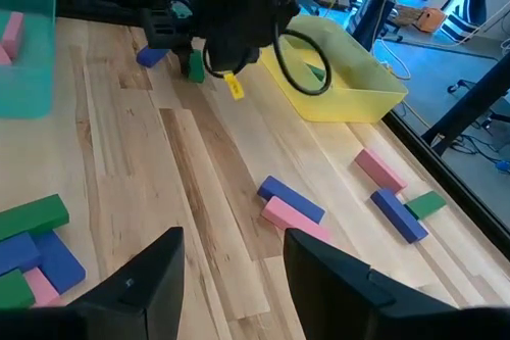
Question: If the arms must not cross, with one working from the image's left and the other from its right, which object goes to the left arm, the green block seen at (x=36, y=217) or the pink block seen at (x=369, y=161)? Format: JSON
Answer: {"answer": "the green block"}

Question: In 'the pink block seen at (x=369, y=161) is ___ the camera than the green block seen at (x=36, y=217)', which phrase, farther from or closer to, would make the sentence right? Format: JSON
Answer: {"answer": "farther from"}

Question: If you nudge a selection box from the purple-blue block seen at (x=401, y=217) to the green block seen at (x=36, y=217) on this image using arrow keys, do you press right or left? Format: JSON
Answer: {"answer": "left"}

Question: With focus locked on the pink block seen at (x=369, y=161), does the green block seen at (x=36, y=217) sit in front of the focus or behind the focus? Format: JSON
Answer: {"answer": "in front of the focus"}

